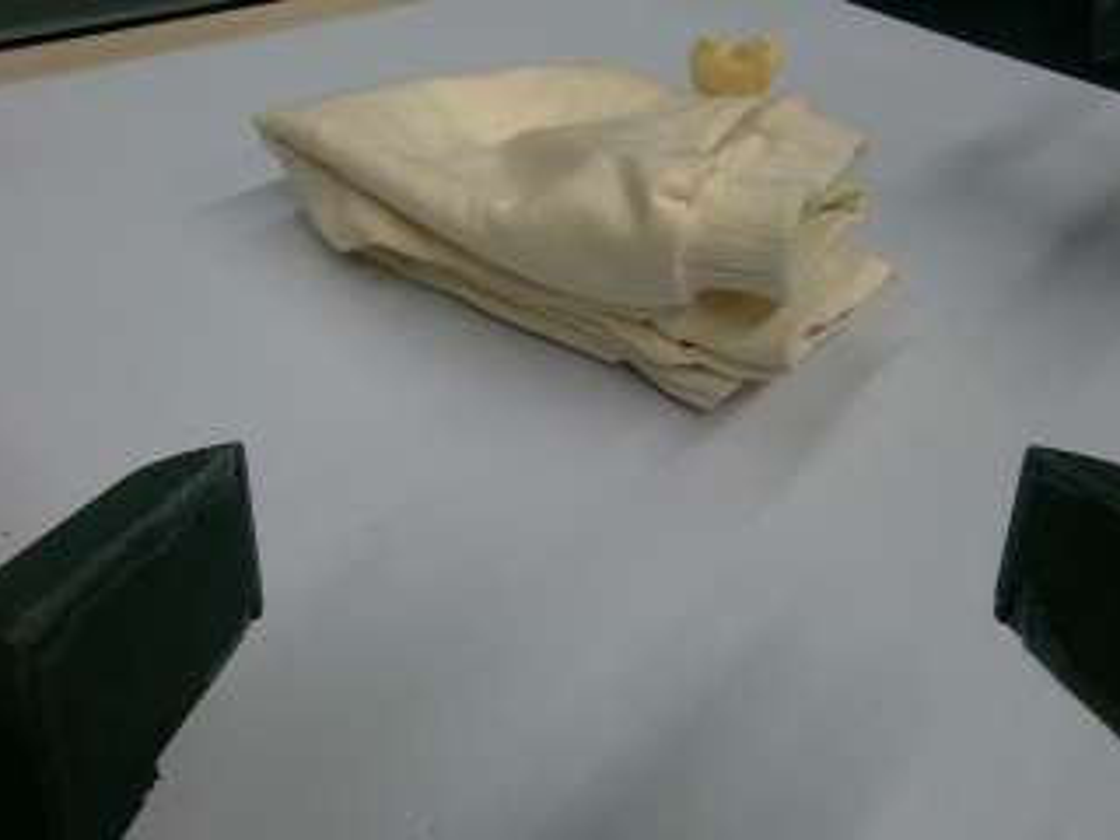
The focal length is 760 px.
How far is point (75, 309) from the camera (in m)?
0.252
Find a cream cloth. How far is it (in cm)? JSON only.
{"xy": [628, 211], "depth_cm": 19.9}
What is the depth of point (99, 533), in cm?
6.6
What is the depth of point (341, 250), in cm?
26.2
